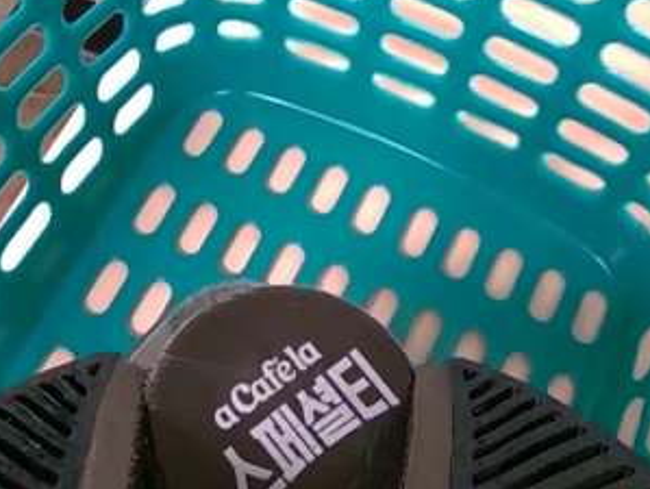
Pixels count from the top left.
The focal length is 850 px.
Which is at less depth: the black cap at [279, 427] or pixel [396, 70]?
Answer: black cap at [279, 427]
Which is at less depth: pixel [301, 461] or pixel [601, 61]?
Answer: pixel [301, 461]
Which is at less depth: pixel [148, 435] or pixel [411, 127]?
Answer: pixel [148, 435]
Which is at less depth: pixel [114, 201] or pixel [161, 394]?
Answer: pixel [161, 394]
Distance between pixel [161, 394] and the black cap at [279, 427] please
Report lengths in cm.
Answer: 1.7
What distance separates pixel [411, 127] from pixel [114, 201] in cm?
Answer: 11.3
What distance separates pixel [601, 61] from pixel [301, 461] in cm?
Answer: 19.3
